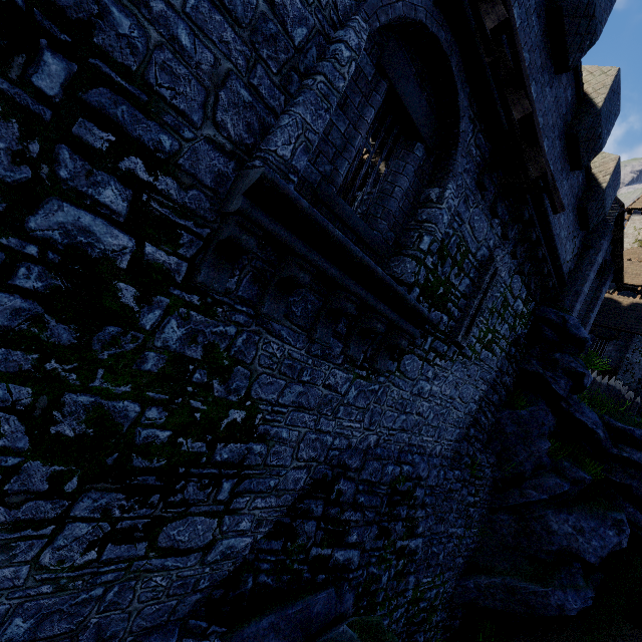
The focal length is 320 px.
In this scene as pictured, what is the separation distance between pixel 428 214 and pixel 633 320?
24.0 metres

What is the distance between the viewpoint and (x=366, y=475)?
6.64m

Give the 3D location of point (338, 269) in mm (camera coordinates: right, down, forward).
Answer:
(238, -701, 4355)

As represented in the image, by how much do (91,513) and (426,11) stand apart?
775 cm

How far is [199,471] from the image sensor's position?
14.2ft

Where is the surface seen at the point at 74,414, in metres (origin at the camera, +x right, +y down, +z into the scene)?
(-2.46, 0.94, 3.21)

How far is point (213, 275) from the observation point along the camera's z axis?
11.4ft

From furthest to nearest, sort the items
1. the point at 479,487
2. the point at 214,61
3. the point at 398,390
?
the point at 479,487, the point at 398,390, the point at 214,61

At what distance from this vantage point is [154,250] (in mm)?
3266

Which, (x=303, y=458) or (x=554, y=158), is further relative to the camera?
(x=554, y=158)

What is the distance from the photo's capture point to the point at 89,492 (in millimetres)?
3506

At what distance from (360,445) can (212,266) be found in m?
4.93

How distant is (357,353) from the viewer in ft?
17.6

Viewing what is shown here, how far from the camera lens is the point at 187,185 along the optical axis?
3289 mm

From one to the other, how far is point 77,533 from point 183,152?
4236mm

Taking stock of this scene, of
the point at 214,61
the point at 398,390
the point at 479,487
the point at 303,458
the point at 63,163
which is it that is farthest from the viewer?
the point at 479,487

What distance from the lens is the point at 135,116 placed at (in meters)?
2.88

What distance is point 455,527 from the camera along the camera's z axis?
34.3ft

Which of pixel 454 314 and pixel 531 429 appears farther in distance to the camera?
pixel 531 429

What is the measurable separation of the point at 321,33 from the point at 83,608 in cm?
735

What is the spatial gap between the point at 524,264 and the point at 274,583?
9.94 m

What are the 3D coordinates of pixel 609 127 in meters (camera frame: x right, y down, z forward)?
(7.47, -5.00, 8.31)

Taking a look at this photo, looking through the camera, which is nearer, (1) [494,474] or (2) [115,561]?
(2) [115,561]
